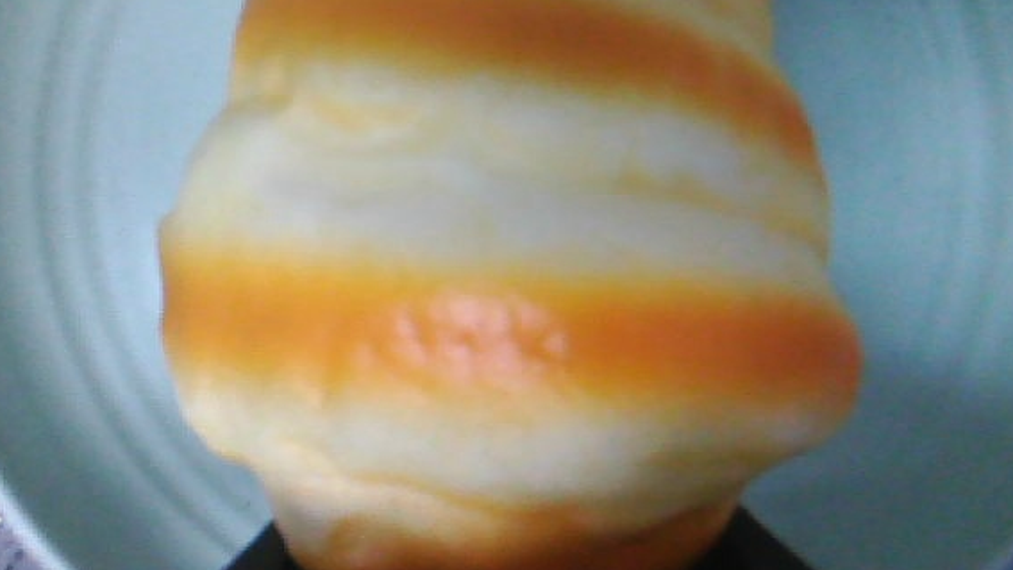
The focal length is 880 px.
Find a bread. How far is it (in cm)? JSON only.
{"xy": [511, 252], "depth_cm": 7.0}
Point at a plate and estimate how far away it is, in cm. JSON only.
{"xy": [29, 252], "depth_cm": 15.5}
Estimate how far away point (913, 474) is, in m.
0.150
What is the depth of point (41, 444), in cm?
15.0
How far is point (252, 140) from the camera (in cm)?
7.8
